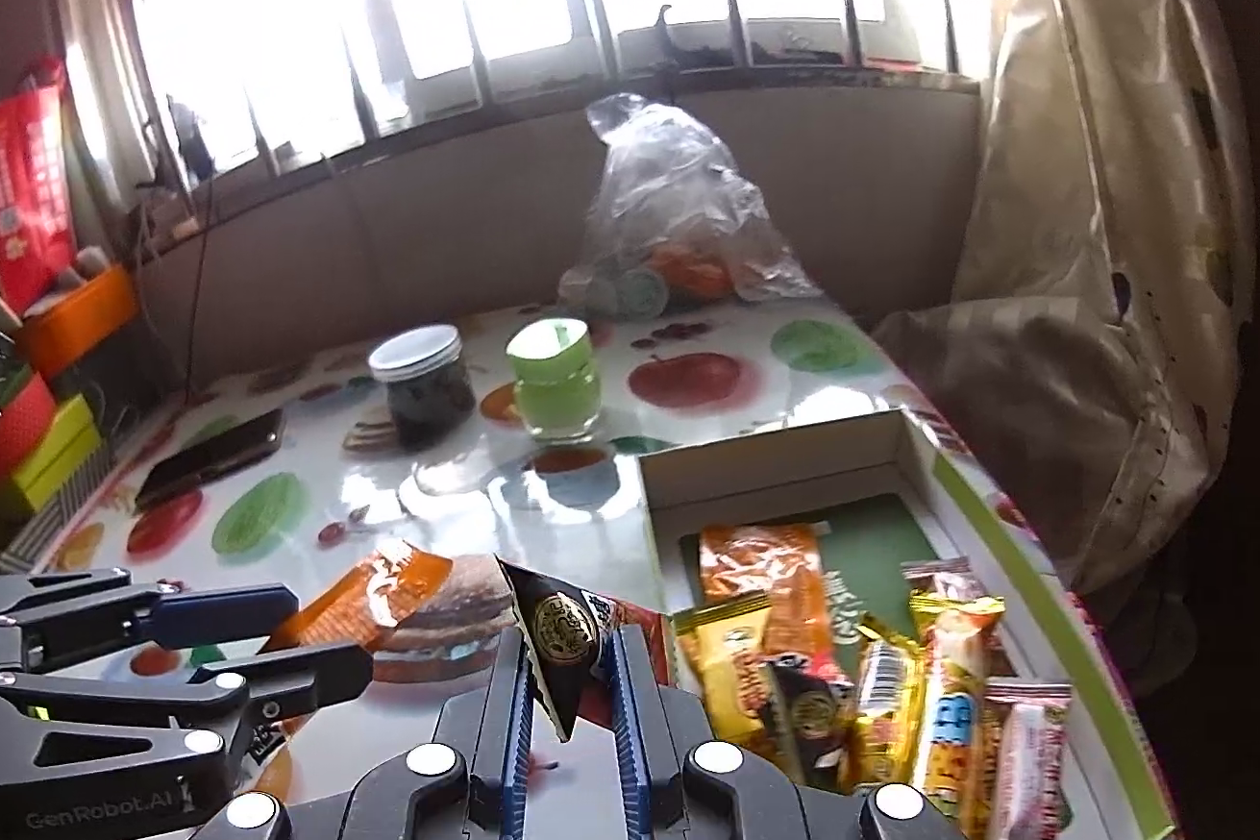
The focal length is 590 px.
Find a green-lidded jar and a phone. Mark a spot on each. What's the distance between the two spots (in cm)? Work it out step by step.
Green-lidded jar: pixel (557, 393), depth ~ 36.6 cm
Phone: pixel (254, 440), depth ~ 47.5 cm
Gap across the image ~ 27.3 cm
Depth gap = 47.5 - 36.6 = 10.9 cm
Straight-line distance = sqrt(gap across the image**2 + depth gap**2) = sqrt(27.3**2 + 10.9**2) = 29.4 cm
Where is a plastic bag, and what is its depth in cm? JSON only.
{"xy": [680, 233], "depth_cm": 45.7}
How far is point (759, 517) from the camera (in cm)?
28.2
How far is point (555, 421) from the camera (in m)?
0.38
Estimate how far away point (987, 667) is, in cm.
15.2
